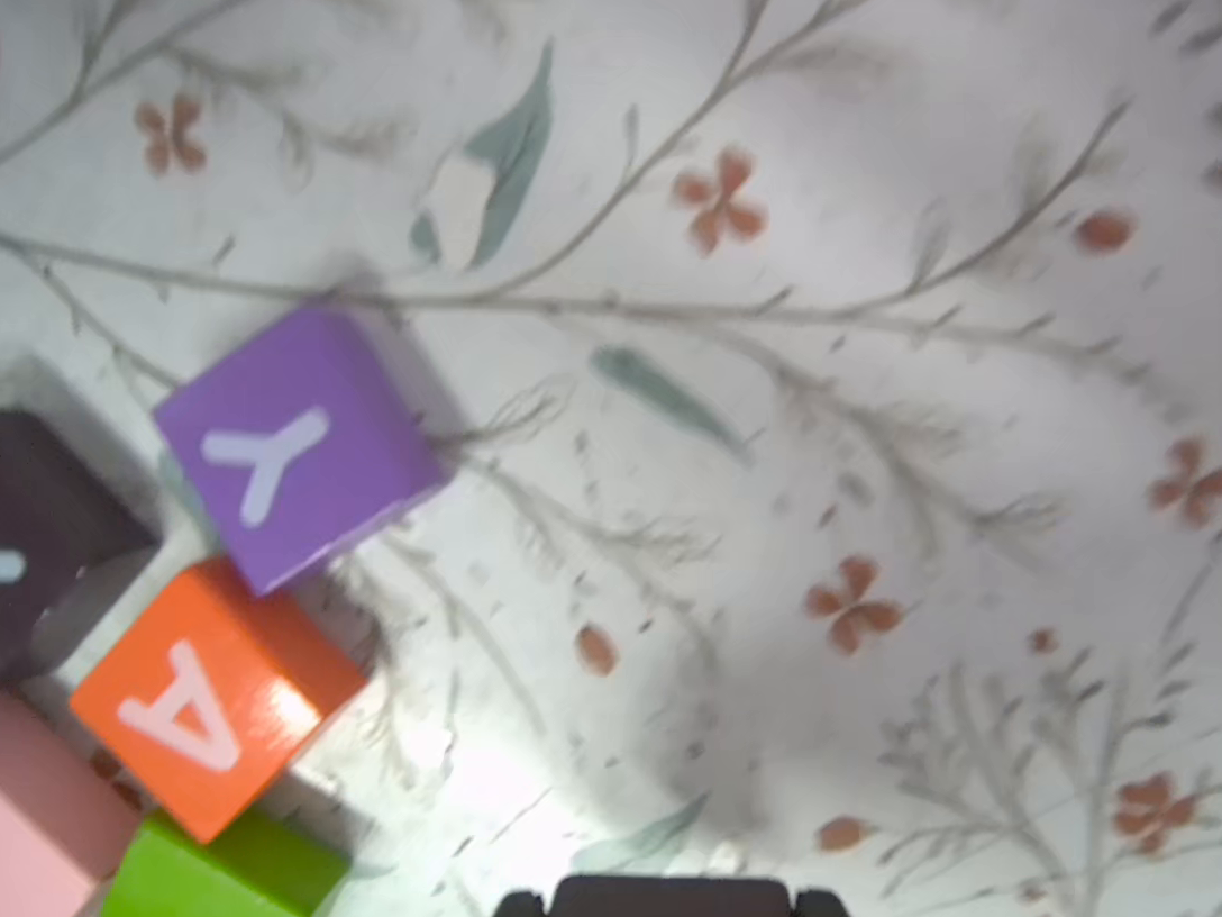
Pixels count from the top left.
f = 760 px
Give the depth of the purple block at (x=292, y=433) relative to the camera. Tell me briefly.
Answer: Maybe 4.3 inches.
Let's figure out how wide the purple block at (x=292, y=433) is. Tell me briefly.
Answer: It measures about 1.3 inches.
